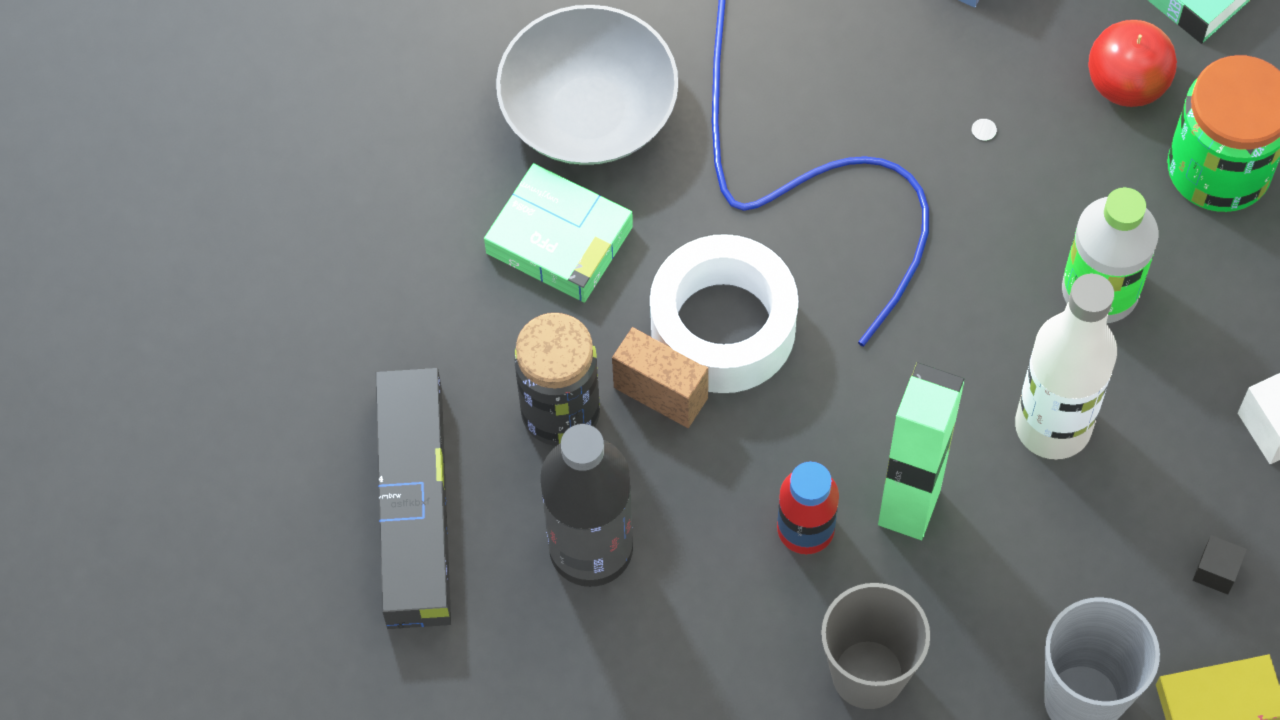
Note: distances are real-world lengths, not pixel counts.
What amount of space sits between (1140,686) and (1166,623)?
12.2 centimetres

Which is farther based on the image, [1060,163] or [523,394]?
[1060,163]

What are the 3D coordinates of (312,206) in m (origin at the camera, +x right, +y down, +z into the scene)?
(-0.265, -0.124, 2.284)

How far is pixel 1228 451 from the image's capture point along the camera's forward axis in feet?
7.159

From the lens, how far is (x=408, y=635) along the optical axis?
2.129 m

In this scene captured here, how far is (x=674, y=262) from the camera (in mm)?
2204

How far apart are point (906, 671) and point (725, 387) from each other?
0.892 ft

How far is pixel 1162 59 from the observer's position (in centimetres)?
226.2

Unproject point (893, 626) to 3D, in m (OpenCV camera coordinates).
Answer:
(0.187, 0.197, 2.084)

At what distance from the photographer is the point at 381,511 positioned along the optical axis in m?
2.128

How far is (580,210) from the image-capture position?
7.374ft

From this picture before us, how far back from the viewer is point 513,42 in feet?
7.528

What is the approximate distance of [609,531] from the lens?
6.730 ft

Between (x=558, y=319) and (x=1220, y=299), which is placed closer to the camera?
(x=558, y=319)

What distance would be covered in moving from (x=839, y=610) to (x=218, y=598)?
47.5 centimetres

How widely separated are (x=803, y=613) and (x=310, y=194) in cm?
53.3

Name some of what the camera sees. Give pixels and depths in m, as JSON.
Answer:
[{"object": "bottle", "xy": [807, 509], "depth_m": 2.084}, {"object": "cup", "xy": [874, 643], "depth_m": 2.116}]

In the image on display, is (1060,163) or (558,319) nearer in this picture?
(558,319)
